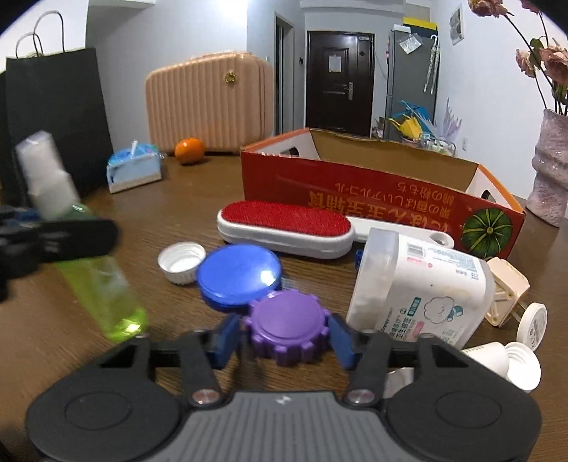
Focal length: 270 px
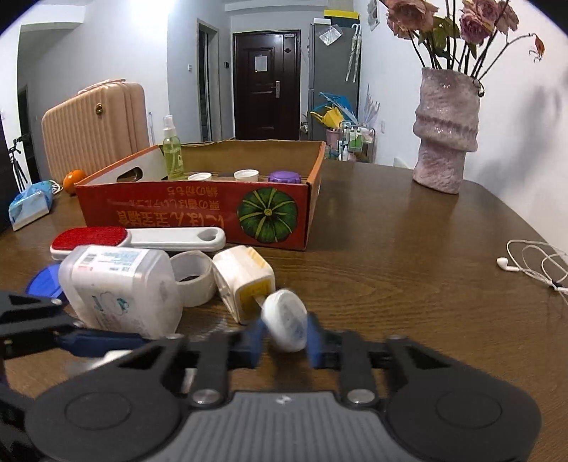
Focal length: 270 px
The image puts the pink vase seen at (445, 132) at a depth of 37.1 cm.
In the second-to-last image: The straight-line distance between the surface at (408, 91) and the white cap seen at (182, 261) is 305.9 cm.
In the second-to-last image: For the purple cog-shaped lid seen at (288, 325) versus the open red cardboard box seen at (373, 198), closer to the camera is the purple cog-shaped lid.
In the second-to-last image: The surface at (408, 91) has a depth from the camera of 223.9 cm.
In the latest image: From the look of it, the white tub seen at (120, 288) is 13.3 cm from the camera.
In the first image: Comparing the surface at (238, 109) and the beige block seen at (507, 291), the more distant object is the surface at (238, 109).
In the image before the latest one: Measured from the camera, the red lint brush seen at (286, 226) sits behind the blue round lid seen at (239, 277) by 3.6 cm.
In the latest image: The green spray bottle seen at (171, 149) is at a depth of 41.0 cm.
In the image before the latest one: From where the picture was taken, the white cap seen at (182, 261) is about 21.1 cm away.
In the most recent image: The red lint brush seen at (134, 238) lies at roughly 24.6 cm from the camera.
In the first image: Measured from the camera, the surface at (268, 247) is 23.7 cm away.
